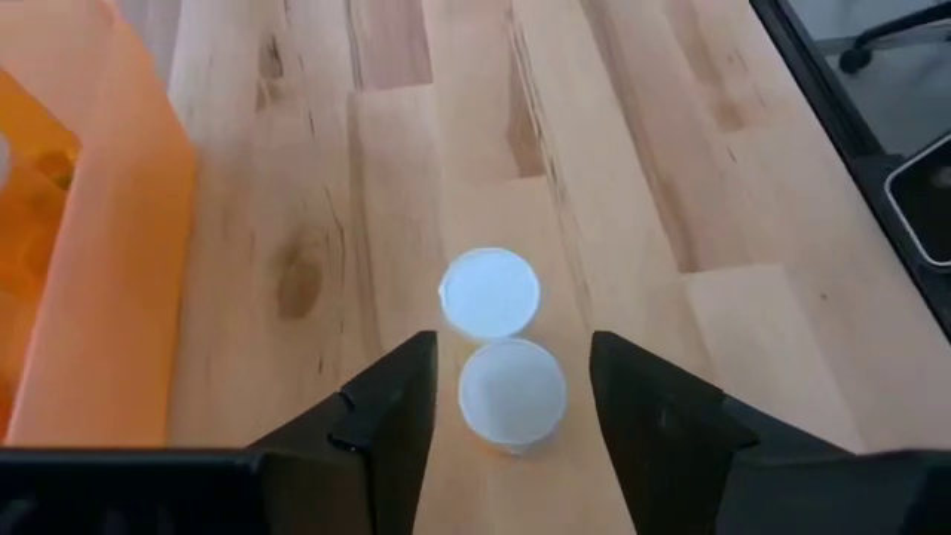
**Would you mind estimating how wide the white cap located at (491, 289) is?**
2.7 cm

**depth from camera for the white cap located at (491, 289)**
12.8 cm

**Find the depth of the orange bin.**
13.4 cm

